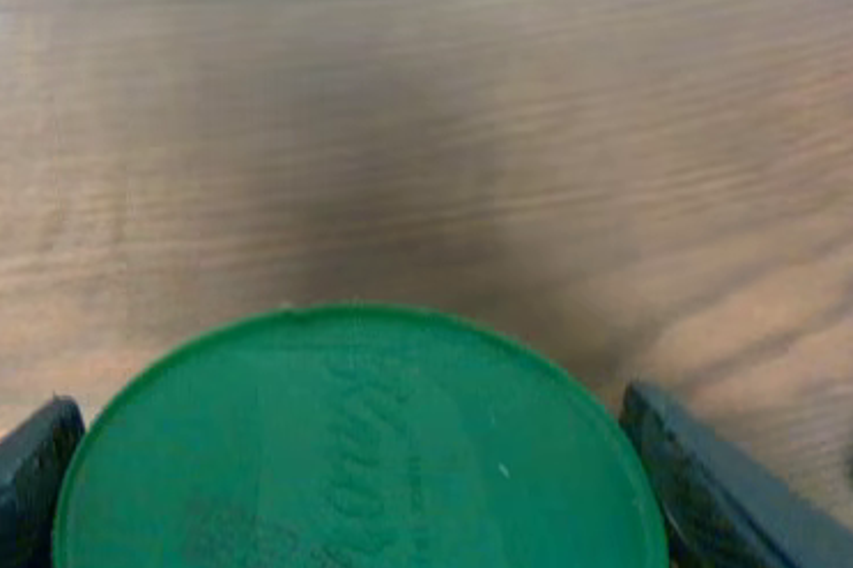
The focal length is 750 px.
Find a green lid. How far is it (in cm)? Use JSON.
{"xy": [355, 456], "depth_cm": 7.4}
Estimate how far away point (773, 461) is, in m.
0.252
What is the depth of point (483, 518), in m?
0.070
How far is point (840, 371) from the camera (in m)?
0.268
